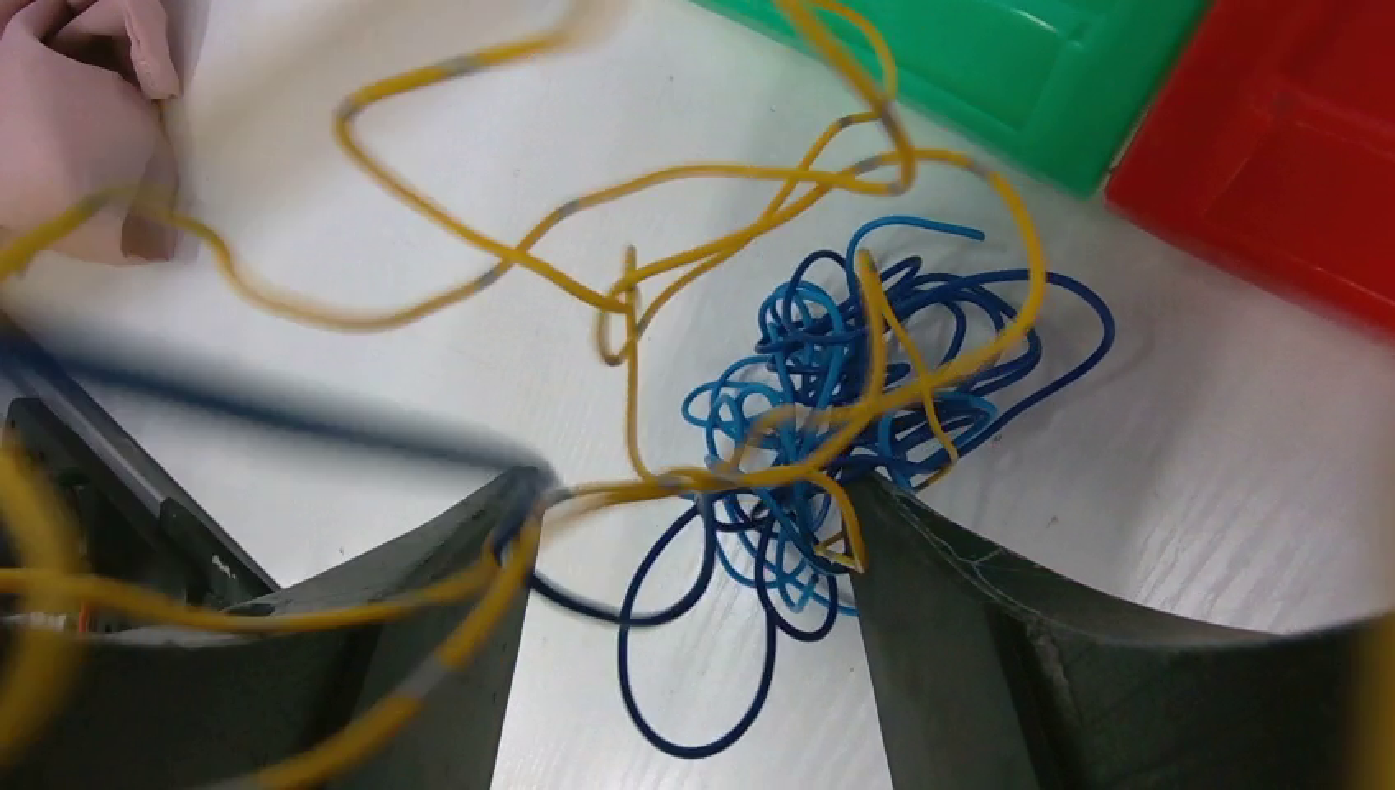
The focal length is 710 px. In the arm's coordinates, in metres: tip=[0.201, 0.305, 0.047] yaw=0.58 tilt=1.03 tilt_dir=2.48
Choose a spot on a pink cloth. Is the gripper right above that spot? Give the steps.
Pink cloth: pixel (84, 48)
Where the gripper would land: (744, 471)
Gap right in the image ≈ -0.320 m
Gap up in the image ≈ 0.188 m
Image right, in the arm's axes = (cos(yaw), sin(yaw)) = (cos(0.58), sin(0.58)) = (0.836, 0.548)
Image up, in the arm's axes = (-sin(yaw), cos(yaw)) = (-0.548, 0.836)
Move = gap right * image right + gap up * image up = -0.320 * (0.836, 0.548) + 0.188 * (-0.548, 0.836) = (-0.371, -0.018) m
Target = tip + move = (0.201, 0.305) + (-0.371, -0.018) = (-0.170, 0.287) m
Length of the move = sqrt((-0.371)^2 + (-0.018)^2) = 0.371 m
Lined up (within 0.02 m)? 0.371 >= 0.02, so no
